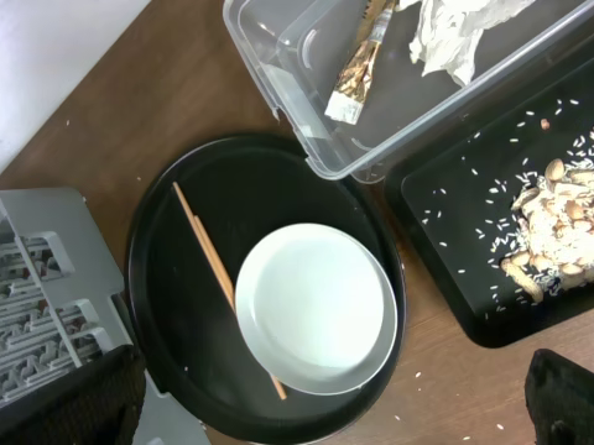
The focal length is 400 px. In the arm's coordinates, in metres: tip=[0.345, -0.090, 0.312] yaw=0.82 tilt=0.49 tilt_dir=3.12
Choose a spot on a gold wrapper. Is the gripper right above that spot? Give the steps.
Gold wrapper: at (352, 90)
Going straight down, the gripper lands at: (443, 236)
Gap right in the image: about -0.085 m
Gap up in the image: about 0.139 m
Image right, in the arm's axes = (cos(yaw), sin(yaw)) = (cos(0.82), sin(0.82)) = (0.682, 0.731)
Image up, in the arm's axes = (-sin(yaw), cos(yaw)) = (-0.731, 0.682)
Move = gap right * image right + gap up * image up = -0.085 * (0.682, 0.731) + 0.139 * (-0.731, 0.682) = (-0.160, 0.033) m
New position = tip + move = (0.345, -0.090) + (-0.160, 0.033) = (0.185, -0.057) m
Distance to move = sqrt((-0.160)^2 + 0.033^2) = 0.163 m
Lined up (within 0.02 m)? 0.163 >= 0.02, so no
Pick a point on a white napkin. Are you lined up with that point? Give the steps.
White napkin: at (456, 20)
Going straight down, the gripper lands at: (443, 236)
Gap right in the image: about 0.010 m
Gap up in the image: about 0.195 m
Image right, in the arm's axes = (cos(yaw), sin(yaw)) = (cos(0.82), sin(0.82)) = (0.682, 0.731)
Image up, in the arm's axes = (-sin(yaw), cos(yaw)) = (-0.731, 0.682)
Move = gap right * image right + gap up * image up = 0.010 * (0.682, 0.731) + 0.195 * (-0.731, 0.682) = (-0.136, 0.140) m
New position = tip + move = (0.345, -0.090) + (-0.136, 0.140) = (0.209, 0.050) m
Distance to move = sqrt((-0.136)^2 + 0.140^2) = 0.195 m
Lined up (within 0.02 m)? 0.195 >= 0.02, so no
